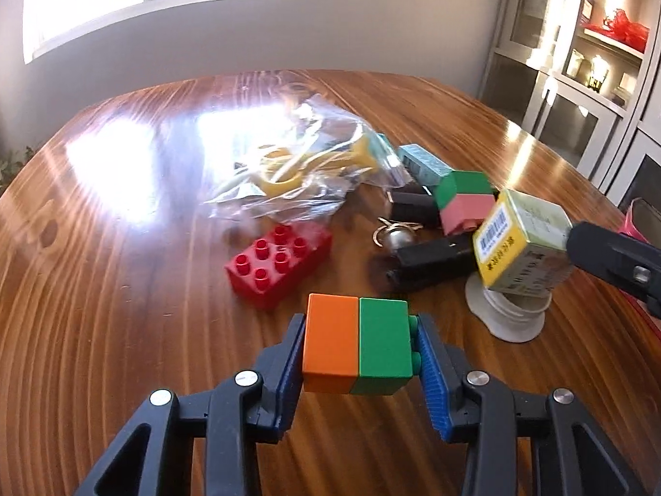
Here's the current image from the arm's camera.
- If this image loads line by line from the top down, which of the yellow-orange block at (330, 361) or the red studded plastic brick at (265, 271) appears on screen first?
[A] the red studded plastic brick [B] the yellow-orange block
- A
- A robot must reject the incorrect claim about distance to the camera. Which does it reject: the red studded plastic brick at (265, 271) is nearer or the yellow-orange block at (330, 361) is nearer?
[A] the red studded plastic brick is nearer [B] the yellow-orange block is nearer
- A
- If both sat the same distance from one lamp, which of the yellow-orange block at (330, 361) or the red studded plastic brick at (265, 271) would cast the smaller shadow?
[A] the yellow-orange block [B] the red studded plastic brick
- A
